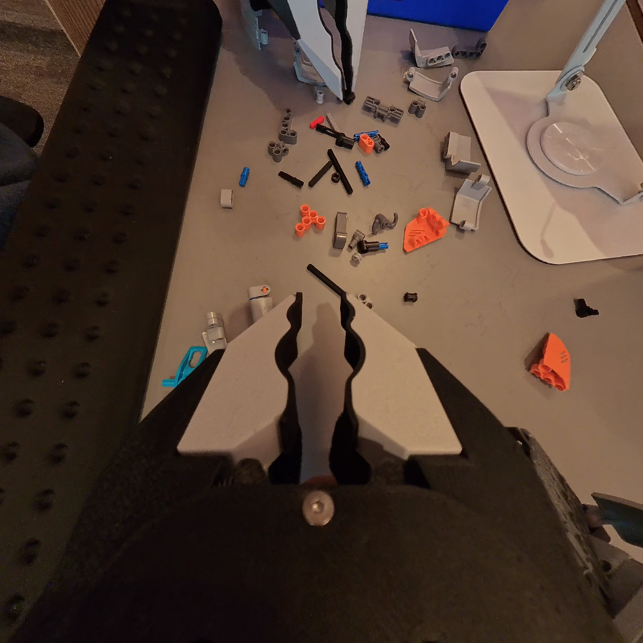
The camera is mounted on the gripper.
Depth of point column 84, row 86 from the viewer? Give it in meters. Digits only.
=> 0.208
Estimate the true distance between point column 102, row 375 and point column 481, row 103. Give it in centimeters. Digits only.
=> 40.1
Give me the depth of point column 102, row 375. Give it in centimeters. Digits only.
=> 15.5
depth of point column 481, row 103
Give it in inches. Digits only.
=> 10.8
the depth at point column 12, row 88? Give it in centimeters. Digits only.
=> 113.4
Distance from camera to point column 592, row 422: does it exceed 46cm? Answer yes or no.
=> no
